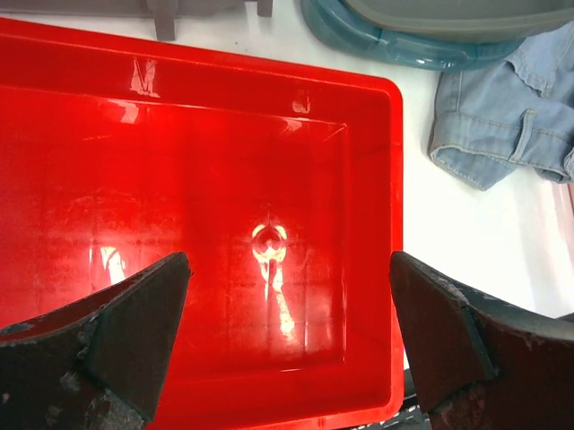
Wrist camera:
For this image, determine the depth of the spot at pixel 197,206.
around 32.3 cm

Please report the distance between the lens and the tray floor @ 179,179.
around 32.0 cm

how far away is the tray floor @ 179,179 from the spot at pixel 150,287
around 22.6 cm

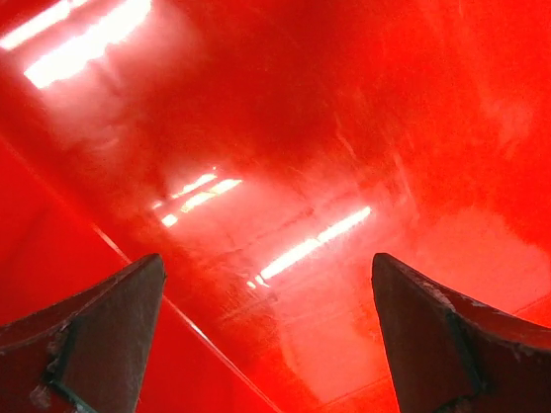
For this image, determine the depth of the tray floor @ 294,125.
around 15.8 cm

Please report the distance between the lens and the spot at pixel 271,160.
around 16.4 cm

how far away is the spot at pixel 95,19 from the tray floor @ 294,125
around 8.0 cm

